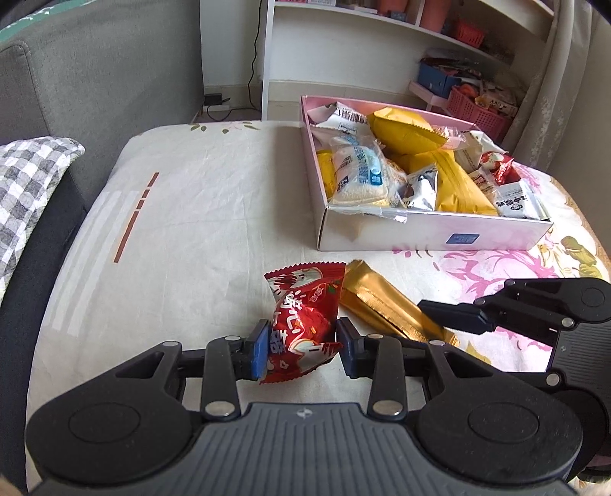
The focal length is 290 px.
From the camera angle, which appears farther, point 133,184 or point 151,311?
point 133,184

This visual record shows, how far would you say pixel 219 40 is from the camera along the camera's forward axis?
0.779 meters

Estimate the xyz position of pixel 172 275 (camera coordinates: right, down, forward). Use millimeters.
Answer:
(-95, 12, 192)

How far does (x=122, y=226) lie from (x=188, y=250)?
2.91 inches

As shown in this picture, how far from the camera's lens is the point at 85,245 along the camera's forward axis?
0.650 feet

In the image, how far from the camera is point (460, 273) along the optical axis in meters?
0.221

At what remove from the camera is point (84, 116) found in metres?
0.277

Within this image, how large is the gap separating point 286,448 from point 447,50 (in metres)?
1.363

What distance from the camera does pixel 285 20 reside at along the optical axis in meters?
0.784

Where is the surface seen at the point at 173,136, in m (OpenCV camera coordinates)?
(-0.157, -0.150, 0.299)

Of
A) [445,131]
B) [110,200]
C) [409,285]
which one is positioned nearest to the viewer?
[409,285]

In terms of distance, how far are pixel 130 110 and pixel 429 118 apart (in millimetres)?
510

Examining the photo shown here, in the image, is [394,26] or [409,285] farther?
[394,26]

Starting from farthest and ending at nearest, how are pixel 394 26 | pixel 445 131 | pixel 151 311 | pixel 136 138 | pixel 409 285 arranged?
pixel 394 26
pixel 136 138
pixel 445 131
pixel 409 285
pixel 151 311

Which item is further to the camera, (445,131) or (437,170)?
(445,131)

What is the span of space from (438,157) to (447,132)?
0.056 metres

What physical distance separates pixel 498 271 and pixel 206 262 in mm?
257

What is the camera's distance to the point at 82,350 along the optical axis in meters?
0.148

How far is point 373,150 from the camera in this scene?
0.744 feet

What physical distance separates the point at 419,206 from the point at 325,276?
4.60 inches

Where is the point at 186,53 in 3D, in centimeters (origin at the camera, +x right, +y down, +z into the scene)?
(-34.6, -61.1, 62.7)

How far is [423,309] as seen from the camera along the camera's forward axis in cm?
18.0

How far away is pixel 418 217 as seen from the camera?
193mm
